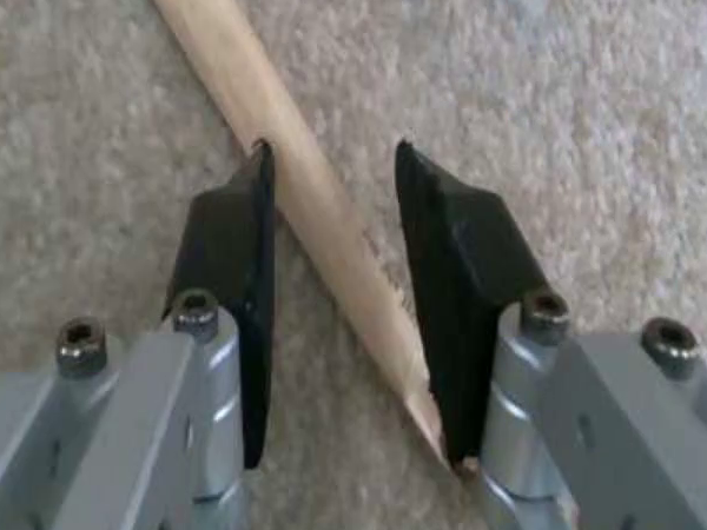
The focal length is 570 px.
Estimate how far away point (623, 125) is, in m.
0.19
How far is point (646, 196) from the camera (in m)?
0.18
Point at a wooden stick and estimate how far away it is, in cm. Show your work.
Location: (218, 40)
Edge pixels: (227, 120), (284, 86)
Apparent size = √((284 - 227)² + (120 - 86)²) = 66 px
True size ≈ 1.6 cm
Depth = focal length × true size / apparent size = 570 × 1.6 / 66 = 13.8 cm
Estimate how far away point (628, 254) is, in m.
0.17
